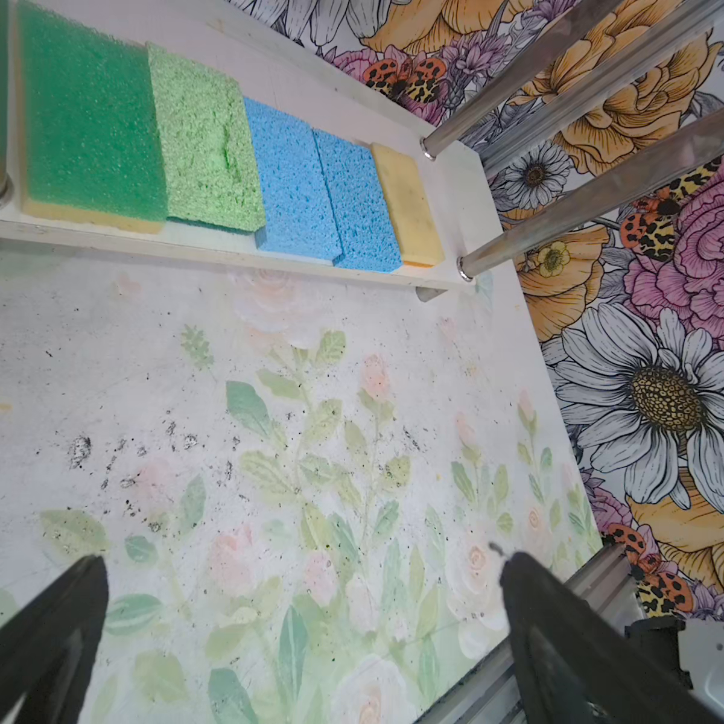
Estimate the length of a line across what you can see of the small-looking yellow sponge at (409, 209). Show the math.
Actual span ≈ 12.0 cm
Edges: (392, 149), (426, 266)
Apparent span = √((426 − 392)² + (266 − 149)²) = 122 px
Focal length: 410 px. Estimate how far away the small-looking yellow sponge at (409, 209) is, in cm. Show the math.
Depth = focal length × actual span ÷ apparent span = 410 × 12.0 ÷ 122 = 40.3 cm
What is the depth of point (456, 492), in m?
0.463
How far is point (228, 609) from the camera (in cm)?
27.7
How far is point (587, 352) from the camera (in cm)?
74.2
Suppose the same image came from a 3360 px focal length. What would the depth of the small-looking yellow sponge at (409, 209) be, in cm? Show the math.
Depth = focal length × actual span ÷ apparent span = 3360 × 12.0 ÷ 122 = 330.5 cm
